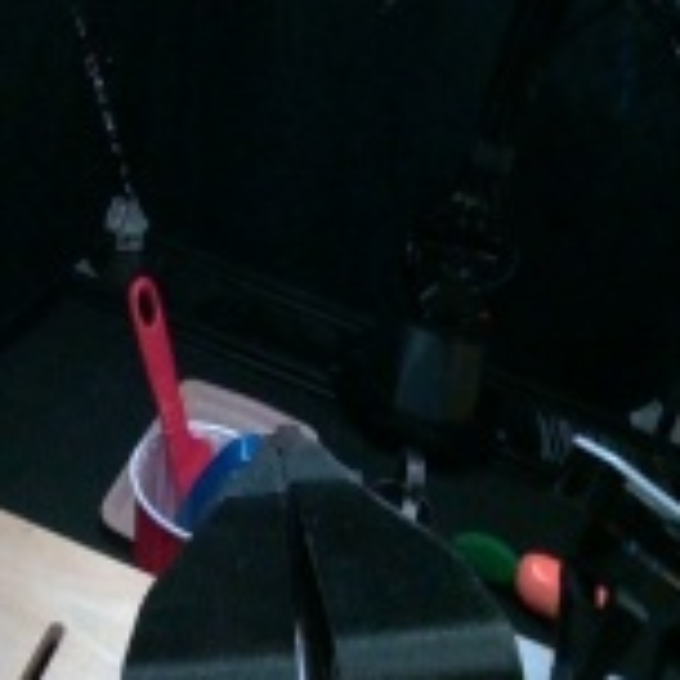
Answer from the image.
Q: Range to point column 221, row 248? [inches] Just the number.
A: 40.9
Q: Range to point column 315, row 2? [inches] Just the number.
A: 37.2
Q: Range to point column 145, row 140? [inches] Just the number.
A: 39.6
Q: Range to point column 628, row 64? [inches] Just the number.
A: 34.6
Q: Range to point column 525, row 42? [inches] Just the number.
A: 25.8
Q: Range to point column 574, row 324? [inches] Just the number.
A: 37.6
